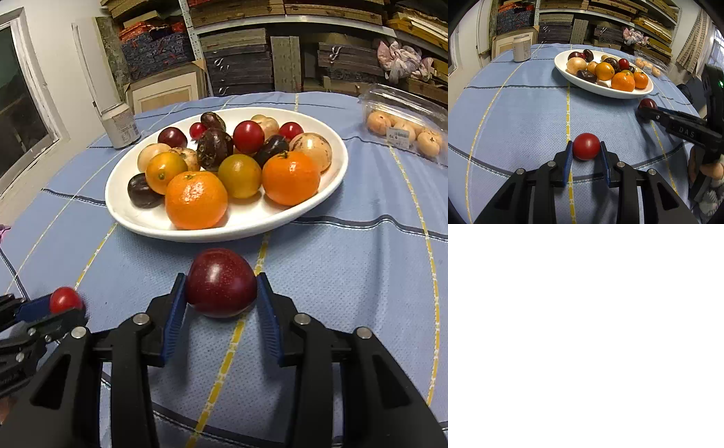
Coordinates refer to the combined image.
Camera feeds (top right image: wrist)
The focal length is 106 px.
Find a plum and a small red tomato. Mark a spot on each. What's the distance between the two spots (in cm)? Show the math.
Plum: pixel (648, 103), depth ≈ 16.3 cm
Small red tomato: pixel (586, 146), depth ≈ 10.5 cm
Offset across the image ≈ 12.1 cm
Depth offset = 16.3 − 10.5 = 5.8 cm
Distance = √(offset across the image² + depth offset²) = √(12.1² + 5.8²) = 13.4 cm
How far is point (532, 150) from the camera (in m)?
0.115
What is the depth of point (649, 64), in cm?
39.5
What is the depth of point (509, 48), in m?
0.784
